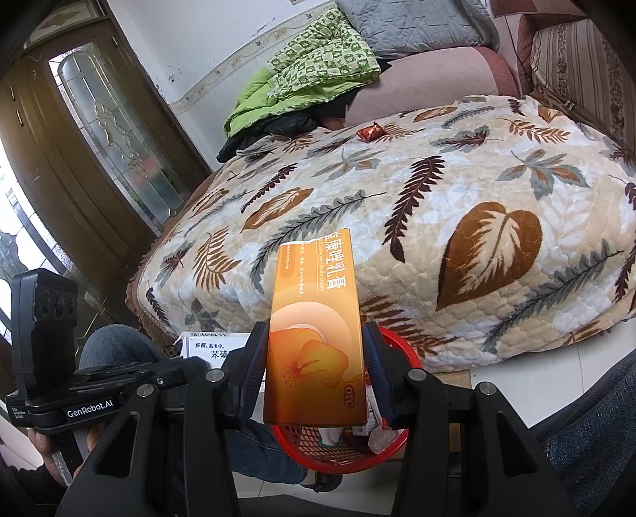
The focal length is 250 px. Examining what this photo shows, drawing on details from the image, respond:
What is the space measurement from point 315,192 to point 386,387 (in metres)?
0.406

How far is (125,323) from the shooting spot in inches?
34.61

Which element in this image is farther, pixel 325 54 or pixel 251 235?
pixel 325 54

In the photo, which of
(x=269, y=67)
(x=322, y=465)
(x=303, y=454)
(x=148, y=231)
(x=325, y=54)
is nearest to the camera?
(x=322, y=465)

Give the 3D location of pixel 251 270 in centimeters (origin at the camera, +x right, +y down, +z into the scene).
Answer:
(-10.4, 0.9, 37.8)

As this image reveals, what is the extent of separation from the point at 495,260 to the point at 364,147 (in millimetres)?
429

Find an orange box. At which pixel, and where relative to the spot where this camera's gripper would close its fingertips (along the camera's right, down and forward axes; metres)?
[313,330], offset (-0.002, -0.007, -0.022)

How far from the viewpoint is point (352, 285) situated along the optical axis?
0.114 metres

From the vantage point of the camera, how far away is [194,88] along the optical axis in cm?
105.8

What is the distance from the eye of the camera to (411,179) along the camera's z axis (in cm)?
34.0

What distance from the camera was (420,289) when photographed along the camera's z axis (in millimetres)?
267

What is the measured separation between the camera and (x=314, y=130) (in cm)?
84.1

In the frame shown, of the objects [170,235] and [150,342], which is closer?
[150,342]

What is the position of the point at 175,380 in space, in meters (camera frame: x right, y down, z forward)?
(-0.099, 0.081, 0.136)

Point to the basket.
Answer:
(393, 437)

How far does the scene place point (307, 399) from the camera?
3.54 inches

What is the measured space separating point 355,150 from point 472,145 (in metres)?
0.277

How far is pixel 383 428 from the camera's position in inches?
11.47

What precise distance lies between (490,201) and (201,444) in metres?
0.337
